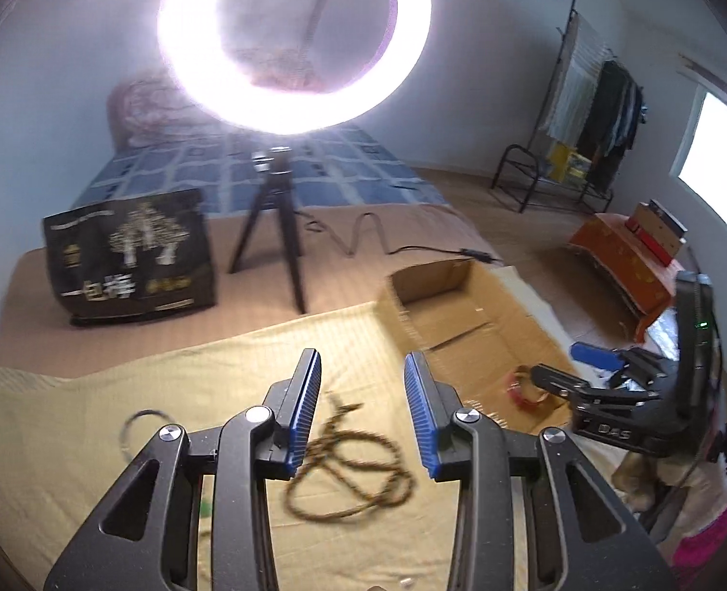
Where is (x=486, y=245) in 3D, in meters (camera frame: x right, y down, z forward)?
(0.270, -0.108, 0.607)

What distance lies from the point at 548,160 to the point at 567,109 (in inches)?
16.42

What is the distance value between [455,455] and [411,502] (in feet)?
0.755

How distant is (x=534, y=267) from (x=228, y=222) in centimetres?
129.6

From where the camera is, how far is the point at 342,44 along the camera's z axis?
0.681 ft

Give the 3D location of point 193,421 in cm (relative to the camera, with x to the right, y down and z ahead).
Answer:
(-16.8, 12.8, 24.2)

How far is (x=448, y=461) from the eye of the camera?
62 millimetres

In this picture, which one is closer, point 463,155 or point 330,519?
point 330,519

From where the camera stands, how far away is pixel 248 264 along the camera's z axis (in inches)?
16.49

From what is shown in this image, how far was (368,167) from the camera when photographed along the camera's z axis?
81.8 centimetres

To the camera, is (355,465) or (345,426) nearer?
(355,465)

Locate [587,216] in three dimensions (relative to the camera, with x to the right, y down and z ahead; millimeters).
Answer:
(2123, -718, 2143)

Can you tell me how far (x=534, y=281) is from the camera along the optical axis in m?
1.150

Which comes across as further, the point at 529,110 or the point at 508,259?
the point at 529,110

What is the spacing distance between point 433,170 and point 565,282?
44.99 inches

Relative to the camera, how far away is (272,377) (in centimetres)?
29.9

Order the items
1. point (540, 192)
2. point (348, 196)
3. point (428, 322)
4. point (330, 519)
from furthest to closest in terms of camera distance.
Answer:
point (540, 192), point (348, 196), point (428, 322), point (330, 519)

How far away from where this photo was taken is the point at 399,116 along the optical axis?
1.536 meters

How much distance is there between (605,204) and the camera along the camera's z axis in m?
2.238

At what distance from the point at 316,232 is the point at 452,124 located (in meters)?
1.679

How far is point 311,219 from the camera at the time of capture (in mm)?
530

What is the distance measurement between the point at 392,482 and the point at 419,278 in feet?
0.836

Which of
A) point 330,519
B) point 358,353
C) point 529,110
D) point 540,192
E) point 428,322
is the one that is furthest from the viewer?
point 540,192
